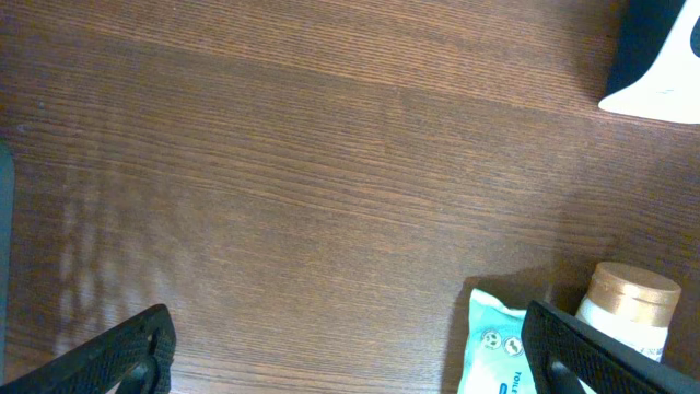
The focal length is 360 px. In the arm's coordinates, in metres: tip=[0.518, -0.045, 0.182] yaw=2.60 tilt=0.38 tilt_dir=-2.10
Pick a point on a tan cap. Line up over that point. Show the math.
Tan cap: at (638, 294)
Spot straight below the gripper: (350, 220)
Error right in the picture ≈ 0.196 m
Error up in the picture ≈ -0.042 m
Picture right, in the arm's axes = (cos(yaw), sin(yaw)) = (cos(2.60), sin(2.60)) = (-0.857, 0.516)
Picture up, in the arm's axes = (-sin(yaw), cos(yaw)) = (-0.516, -0.857)
Move = error right × picture right + error up × picture up = 0.196 × (-0.857, 0.516) + (-0.042) × (-0.516, -0.857) = (-0.146, 0.137) m
Target = tip + move = (0.518, -0.045) + (-0.146, 0.137) = (0.372, 0.092) m
Distance to move = √((-0.146)² + 0.137²) = 0.200 m
Lined up already (within 0.02 m)? 0.200 ≥ 0.02, so no
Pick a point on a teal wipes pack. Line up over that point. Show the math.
Teal wipes pack: at (497, 373)
Spot straight below the gripper: (350, 220)
Error right in the picture ≈ 0.110 m
Error up in the picture ≈ -0.110 m
Picture right, in the arm's axes = (cos(yaw), sin(yaw)) = (cos(2.60), sin(2.60)) = (-0.857, 0.516)
Picture up, in the arm's axes = (-sin(yaw), cos(yaw)) = (-0.516, -0.857)
Move = error right × picture right + error up × picture up = 0.110 × (-0.857, 0.516) + (-0.110) × (-0.516, -0.857) = (-0.038, 0.151) m
Target = tip + move = (0.518, -0.045) + (-0.038, 0.151) = (0.480, 0.106) m
Distance to move = √((-0.038)² + 0.151²) = 0.156 m
Lined up already (within 0.02 m)? 0.156 ≥ 0.02, so no
